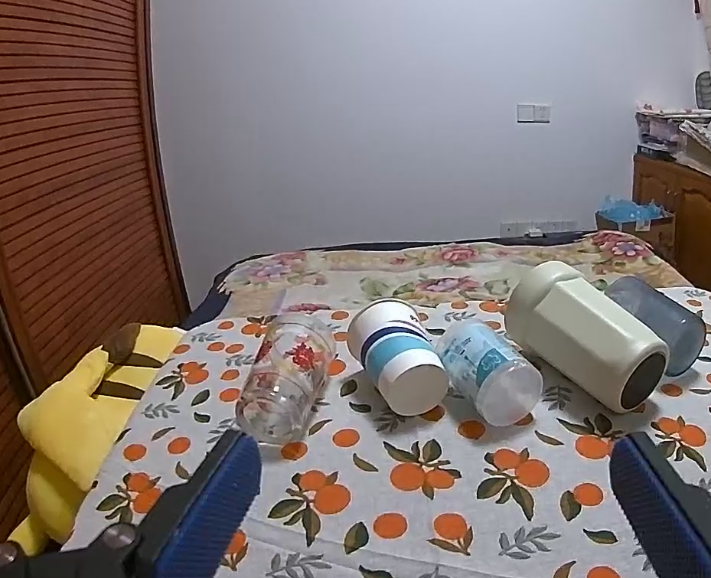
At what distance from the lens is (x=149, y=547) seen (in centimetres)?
7.1

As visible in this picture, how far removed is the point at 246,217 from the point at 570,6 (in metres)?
1.955

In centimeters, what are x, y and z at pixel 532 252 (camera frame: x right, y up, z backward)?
(57.1, 12.3, -145.1)

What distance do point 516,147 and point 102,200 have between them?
6.207 feet

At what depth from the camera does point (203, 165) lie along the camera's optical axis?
2.220m

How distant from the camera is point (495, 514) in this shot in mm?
260

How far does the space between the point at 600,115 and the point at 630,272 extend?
1.287 m

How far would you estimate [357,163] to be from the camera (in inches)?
87.27

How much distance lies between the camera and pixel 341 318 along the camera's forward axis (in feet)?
1.768

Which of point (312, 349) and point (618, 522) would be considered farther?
point (312, 349)

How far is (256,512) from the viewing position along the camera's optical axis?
11.16 inches

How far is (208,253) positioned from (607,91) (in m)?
2.237

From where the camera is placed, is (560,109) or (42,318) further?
(560,109)

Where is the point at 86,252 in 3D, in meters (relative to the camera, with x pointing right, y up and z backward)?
(-0.597, 0.084, -0.912)

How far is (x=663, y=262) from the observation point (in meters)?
1.191

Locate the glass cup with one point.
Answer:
[286,385]

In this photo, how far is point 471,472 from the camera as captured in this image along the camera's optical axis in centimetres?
29.7

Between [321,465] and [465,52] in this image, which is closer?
[321,465]
